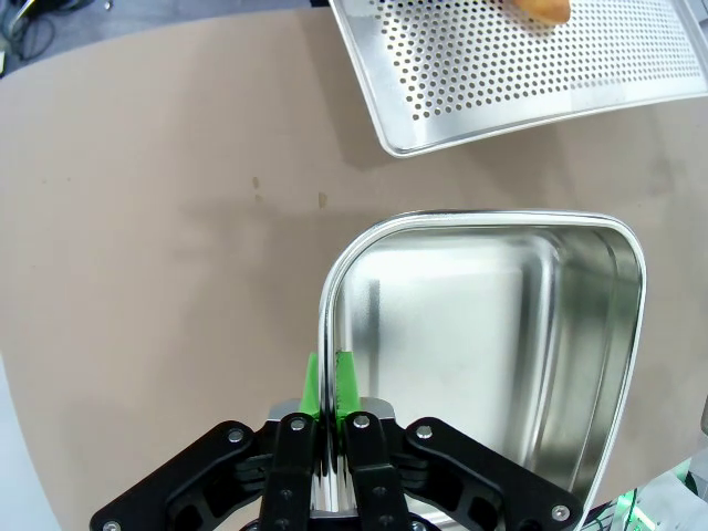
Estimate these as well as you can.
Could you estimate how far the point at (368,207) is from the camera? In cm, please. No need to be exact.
33 cm.
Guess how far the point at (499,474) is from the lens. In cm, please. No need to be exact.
9 cm.
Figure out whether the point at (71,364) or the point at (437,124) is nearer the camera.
The point at (437,124).
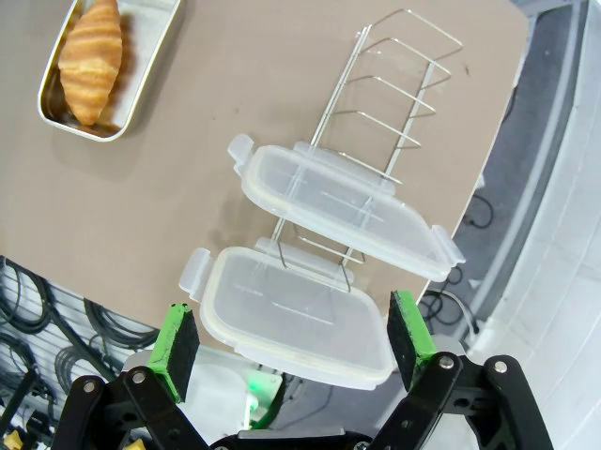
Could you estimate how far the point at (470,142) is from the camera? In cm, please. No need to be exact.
39 cm.
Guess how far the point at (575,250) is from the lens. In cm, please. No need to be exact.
111 cm.
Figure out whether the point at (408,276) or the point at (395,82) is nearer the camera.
The point at (395,82).
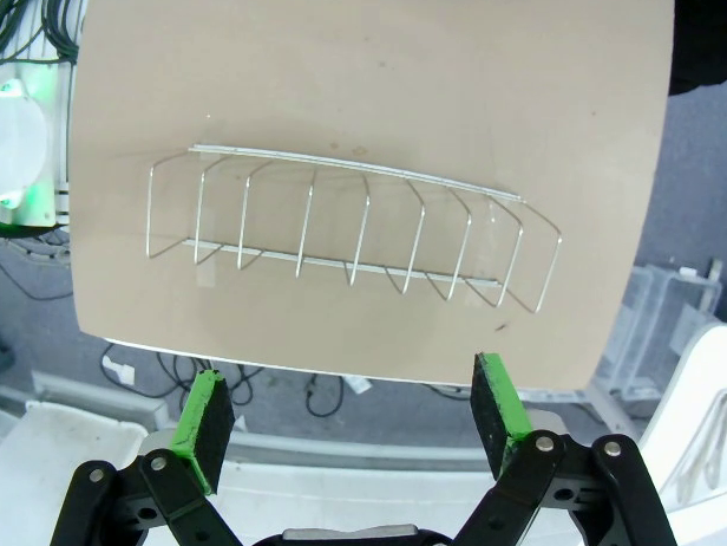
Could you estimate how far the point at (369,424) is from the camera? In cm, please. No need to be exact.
157 cm.
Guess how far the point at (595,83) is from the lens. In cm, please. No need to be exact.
35 cm.
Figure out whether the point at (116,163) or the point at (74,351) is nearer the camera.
The point at (116,163).
